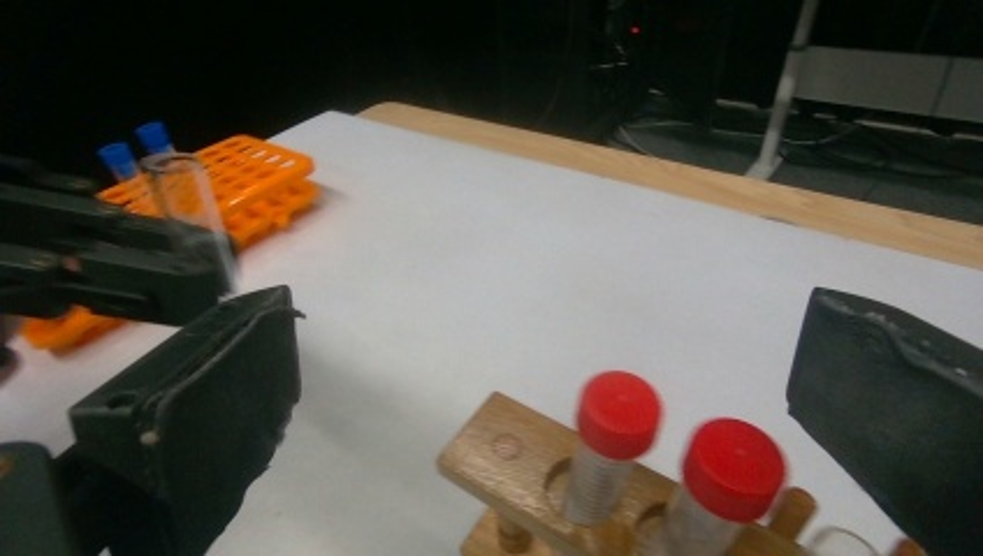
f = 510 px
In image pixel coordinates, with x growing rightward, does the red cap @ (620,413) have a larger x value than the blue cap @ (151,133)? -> yes
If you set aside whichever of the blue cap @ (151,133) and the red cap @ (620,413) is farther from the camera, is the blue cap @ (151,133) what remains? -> no
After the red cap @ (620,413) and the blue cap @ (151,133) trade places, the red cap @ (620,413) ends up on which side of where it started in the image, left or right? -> left
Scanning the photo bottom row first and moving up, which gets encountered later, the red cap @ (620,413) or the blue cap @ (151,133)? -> the blue cap
